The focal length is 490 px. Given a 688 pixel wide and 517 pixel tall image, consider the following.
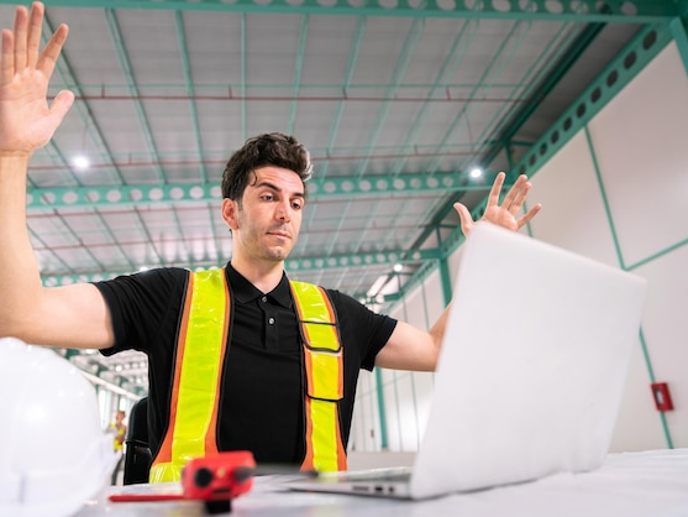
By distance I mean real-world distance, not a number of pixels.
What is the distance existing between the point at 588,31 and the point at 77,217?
9.55m

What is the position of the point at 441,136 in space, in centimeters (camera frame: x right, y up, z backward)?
(173, 216, -875)

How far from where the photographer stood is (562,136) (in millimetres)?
7661

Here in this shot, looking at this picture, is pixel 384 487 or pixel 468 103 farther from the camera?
pixel 468 103

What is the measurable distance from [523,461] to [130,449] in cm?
194

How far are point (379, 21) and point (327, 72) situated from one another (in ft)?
3.58

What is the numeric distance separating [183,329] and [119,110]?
6.73 metres

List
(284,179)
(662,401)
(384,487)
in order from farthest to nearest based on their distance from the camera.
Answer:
1. (662,401)
2. (284,179)
3. (384,487)

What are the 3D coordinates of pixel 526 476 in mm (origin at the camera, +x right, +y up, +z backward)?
(307, -366, -826)

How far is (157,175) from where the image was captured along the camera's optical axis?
29.5ft

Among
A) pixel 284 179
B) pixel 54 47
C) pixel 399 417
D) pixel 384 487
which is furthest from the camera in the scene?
pixel 399 417

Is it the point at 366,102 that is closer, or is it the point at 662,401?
the point at 662,401

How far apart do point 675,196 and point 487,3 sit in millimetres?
3057

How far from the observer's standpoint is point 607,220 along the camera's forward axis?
6.69 metres

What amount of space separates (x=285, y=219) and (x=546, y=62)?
6764 mm

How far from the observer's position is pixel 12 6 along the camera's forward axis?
5.63 metres

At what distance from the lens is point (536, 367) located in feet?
2.49

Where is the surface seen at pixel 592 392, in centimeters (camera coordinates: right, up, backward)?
(45, -24, -90)

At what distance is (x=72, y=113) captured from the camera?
23.9 feet

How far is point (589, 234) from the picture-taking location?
23.1 feet

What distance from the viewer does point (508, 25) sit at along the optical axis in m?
6.52

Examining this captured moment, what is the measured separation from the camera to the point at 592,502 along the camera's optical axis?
642 mm
